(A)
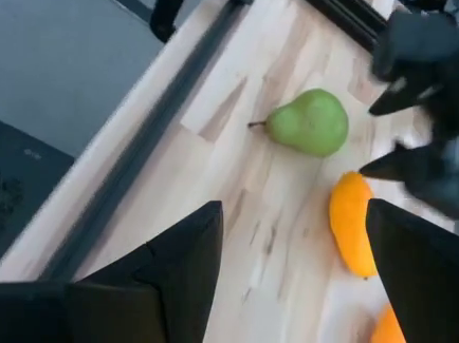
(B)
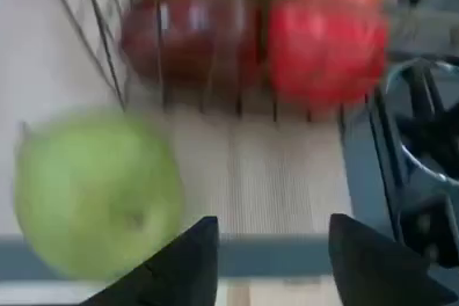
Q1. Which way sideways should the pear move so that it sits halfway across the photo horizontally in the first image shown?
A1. left

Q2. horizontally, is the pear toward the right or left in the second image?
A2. left

